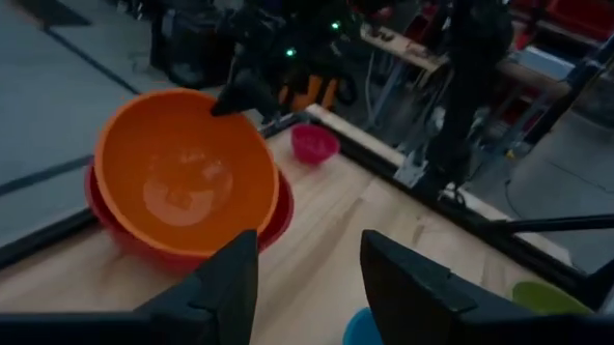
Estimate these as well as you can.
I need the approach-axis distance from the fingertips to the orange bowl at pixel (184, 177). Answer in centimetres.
Looks like 34.3 cm.

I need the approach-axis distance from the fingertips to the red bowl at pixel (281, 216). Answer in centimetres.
Looks like 31.3 cm.

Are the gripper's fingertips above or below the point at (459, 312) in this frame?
In the frame, the gripper's fingertips are above the point at (459, 312).

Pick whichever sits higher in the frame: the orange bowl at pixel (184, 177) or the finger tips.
In the frame, the orange bowl at pixel (184, 177) appears higher than the finger tips.

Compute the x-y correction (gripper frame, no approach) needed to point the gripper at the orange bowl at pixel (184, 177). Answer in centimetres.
Go 15.0 cm left and 8.7 cm down.

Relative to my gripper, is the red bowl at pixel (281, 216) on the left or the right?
It's left for the red bowl at pixel (281, 216).

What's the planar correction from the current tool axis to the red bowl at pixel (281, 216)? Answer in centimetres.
You'd move 1.5 cm left and 13.0 cm down.

